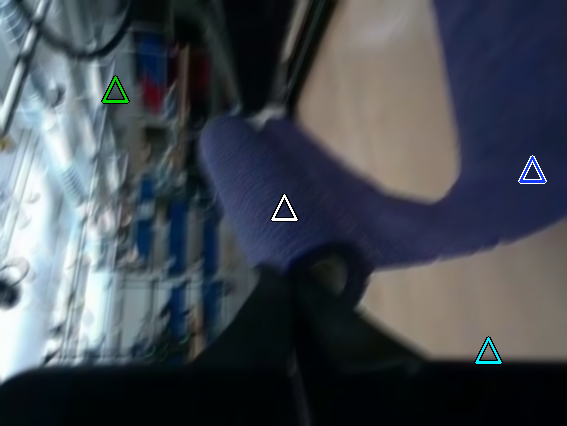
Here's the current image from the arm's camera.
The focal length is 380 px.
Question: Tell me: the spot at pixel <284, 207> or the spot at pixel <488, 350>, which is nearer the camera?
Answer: The spot at pixel <284, 207>.

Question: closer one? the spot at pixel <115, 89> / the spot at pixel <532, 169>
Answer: The spot at pixel <532, 169>.

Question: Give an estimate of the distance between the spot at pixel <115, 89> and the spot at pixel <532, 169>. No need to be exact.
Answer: 5870 mm.

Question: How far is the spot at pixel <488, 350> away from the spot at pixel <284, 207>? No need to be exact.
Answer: 238 mm.

